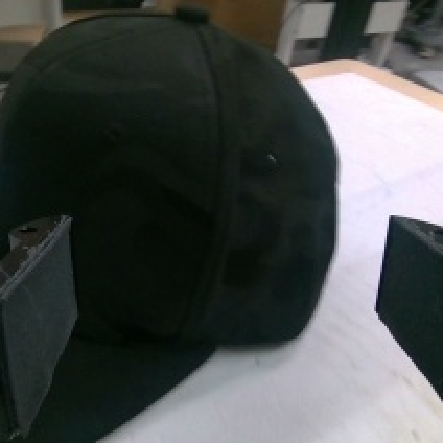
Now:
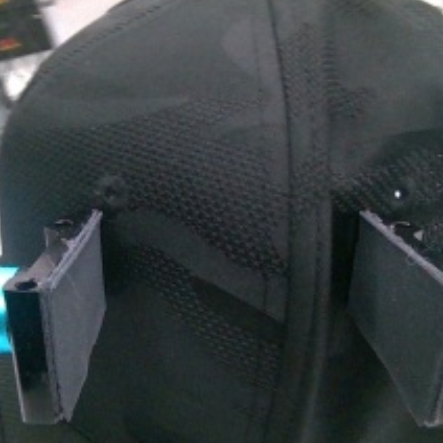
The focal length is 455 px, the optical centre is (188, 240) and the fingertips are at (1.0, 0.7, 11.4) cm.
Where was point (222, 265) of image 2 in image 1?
[179, 178]
